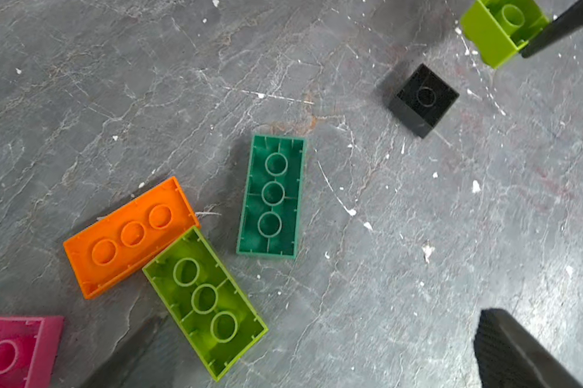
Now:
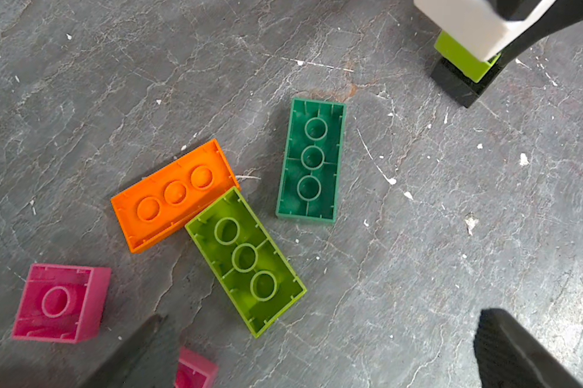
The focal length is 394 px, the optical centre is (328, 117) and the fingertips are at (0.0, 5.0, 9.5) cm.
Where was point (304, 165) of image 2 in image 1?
[265, 200]
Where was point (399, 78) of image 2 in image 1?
[358, 110]
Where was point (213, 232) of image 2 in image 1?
[172, 273]
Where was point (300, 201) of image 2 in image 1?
[260, 238]
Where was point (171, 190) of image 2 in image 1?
[128, 231]
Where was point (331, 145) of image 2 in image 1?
[291, 180]
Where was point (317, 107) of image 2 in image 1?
[277, 142]
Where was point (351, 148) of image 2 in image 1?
[312, 181]
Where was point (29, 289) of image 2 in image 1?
out of view
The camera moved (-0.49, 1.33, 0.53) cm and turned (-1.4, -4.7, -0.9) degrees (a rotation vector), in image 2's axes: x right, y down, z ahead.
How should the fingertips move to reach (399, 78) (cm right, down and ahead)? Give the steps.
In image 1: (358, 110)
Lens distortion: small, but non-square pixels can throw off triangulation
Depth by eye ≈ 25.9 cm
Right of the camera ≈ 4.7 cm
Down from the camera ≈ -2.4 cm
Offset = (right, down, depth) - fingertips = (4.7, -2.4, 25.9) - (0.0, 5.0, 9.5) = (4.7, -7.4, 16.4) cm
Between the fingers? no
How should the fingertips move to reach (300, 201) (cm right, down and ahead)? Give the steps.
In image 1: (260, 238)
Lens distortion: small, but non-square pixels can throw off triangulation
Depth by eye ≈ 21.9 cm
Right of the camera ≈ -1.6 cm
Down from the camera ≈ 4.4 cm
Offset = (right, down, depth) - fingertips = (-1.6, 4.4, 21.9) - (0.0, 5.0, 9.5) = (-1.6, -0.6, 12.4) cm
Between the fingers? no
